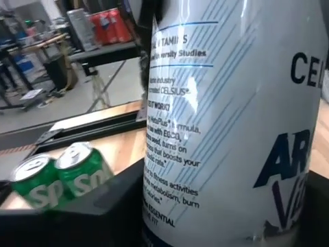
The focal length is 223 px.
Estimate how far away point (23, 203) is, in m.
0.44
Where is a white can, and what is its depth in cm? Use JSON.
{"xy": [236, 123], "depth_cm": 5.9}
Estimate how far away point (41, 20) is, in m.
4.18
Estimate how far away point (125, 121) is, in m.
0.61
